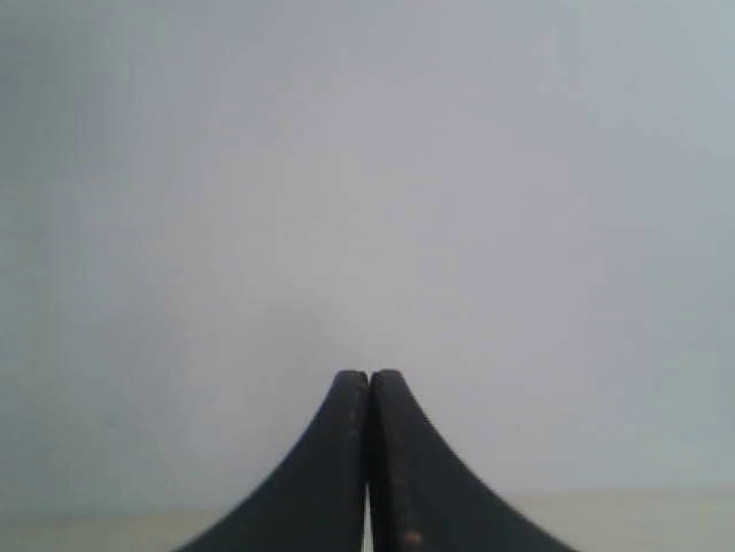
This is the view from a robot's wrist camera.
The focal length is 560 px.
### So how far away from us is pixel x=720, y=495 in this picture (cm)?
66.2cm.

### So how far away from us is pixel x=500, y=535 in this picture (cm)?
6.3cm.

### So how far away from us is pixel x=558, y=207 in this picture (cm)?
65.5cm.

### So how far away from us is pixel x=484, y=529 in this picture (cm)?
6.5cm.

